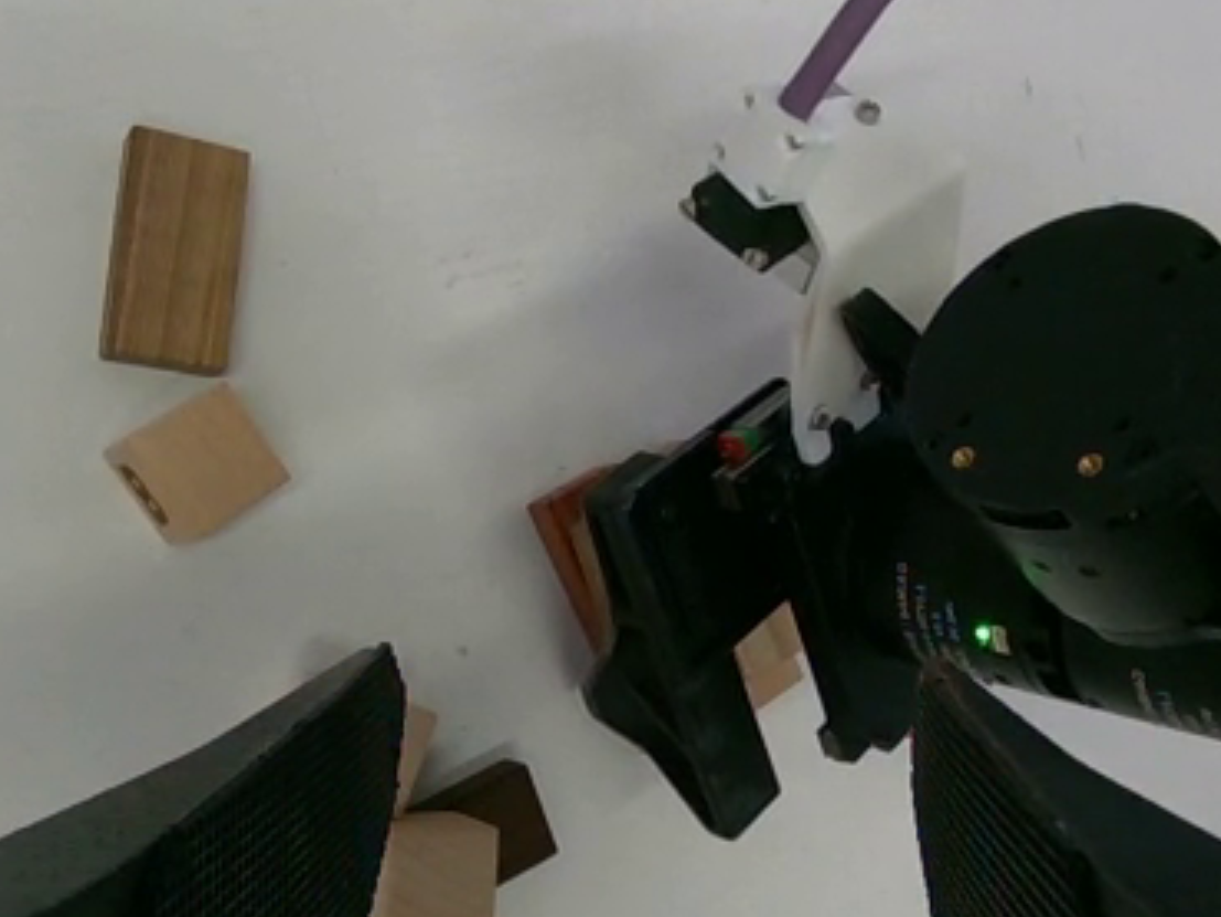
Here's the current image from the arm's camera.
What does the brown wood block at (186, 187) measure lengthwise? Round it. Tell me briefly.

About 6 centimeters.

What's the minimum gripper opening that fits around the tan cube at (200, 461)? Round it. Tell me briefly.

Close to 3 centimeters.

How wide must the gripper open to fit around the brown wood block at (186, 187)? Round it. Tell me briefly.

roughly 3 centimeters

